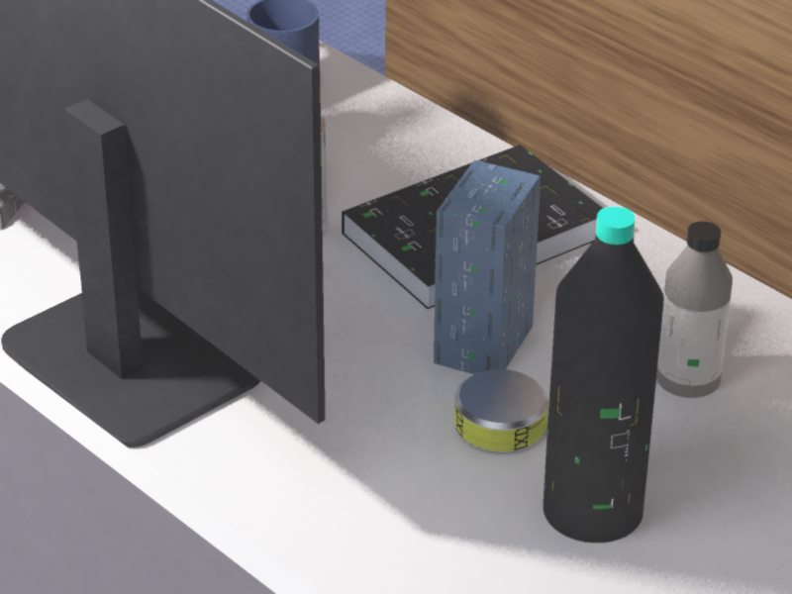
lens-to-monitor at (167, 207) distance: 1.95m
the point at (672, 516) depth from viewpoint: 1.97m
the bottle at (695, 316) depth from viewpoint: 2.04m
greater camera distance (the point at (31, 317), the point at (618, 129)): the point at (618, 129)
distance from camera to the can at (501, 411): 2.03m
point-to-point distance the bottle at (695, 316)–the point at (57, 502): 0.68m
